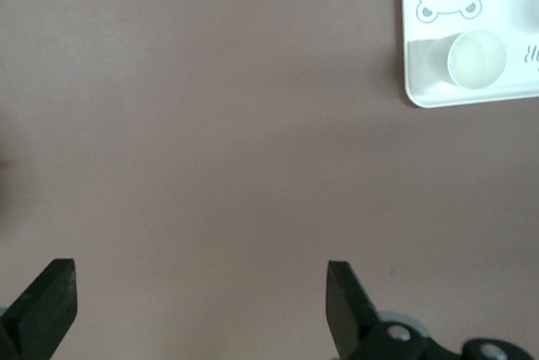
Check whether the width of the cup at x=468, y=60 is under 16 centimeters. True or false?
true
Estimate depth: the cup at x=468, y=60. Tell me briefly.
The z-distance from the camera to the cup at x=468, y=60 is 54 centimeters.
